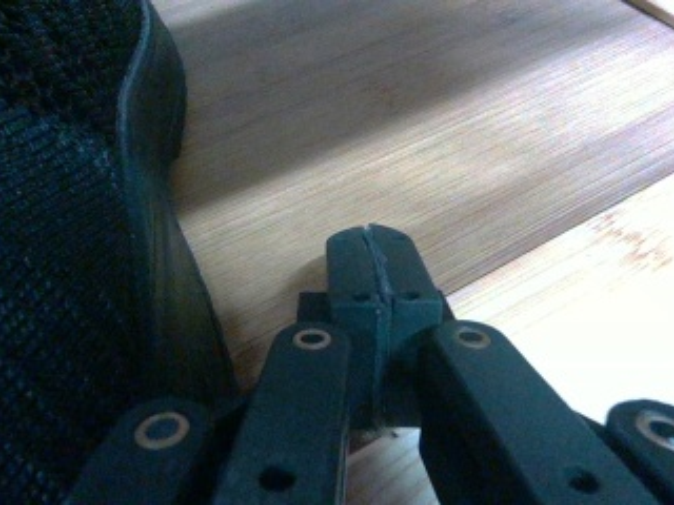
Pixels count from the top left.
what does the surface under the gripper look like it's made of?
Wood, possibly bamboo
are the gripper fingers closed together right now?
Yes, the two fingertips are pressed together.
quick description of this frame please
A dark two-finger gripper points at a light wood-grain surface, with a dark woven-textured item with a smooth edge band on the left.
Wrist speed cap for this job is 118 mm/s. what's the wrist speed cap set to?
118 mm/s
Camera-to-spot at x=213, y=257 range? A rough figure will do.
around 13 cm
